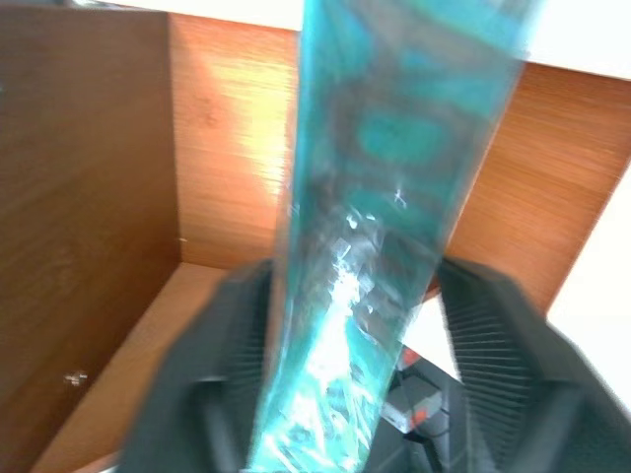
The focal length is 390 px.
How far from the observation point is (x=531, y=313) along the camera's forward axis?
73mm

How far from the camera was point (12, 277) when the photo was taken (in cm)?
15.3

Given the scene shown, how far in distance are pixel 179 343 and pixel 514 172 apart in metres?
0.24

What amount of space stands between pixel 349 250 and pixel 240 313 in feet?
0.11

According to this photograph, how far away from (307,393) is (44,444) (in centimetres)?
16.8

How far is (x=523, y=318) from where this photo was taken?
71mm

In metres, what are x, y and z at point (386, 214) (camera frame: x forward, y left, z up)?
(0.092, -0.017, 0.005)

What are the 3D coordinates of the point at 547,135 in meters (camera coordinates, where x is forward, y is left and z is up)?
(0.227, -0.136, 0.060)

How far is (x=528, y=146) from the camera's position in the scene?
23.7 centimetres

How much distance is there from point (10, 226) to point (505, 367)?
172 mm

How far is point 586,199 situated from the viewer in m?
0.22

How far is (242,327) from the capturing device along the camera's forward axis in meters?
0.07

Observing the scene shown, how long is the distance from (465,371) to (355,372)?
36 millimetres

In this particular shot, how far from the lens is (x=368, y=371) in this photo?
0.11m

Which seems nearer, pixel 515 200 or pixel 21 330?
pixel 21 330

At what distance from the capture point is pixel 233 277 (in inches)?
3.34

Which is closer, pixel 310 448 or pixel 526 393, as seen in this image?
pixel 526 393

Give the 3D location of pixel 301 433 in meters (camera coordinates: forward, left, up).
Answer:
(0.111, 0.005, -0.057)

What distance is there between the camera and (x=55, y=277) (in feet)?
0.58

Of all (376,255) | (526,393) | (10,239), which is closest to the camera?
(526,393)

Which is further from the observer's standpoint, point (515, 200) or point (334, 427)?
point (515, 200)

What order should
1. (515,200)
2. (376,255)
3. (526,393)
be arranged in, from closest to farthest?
(526,393)
(376,255)
(515,200)

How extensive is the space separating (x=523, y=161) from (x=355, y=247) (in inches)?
7.77
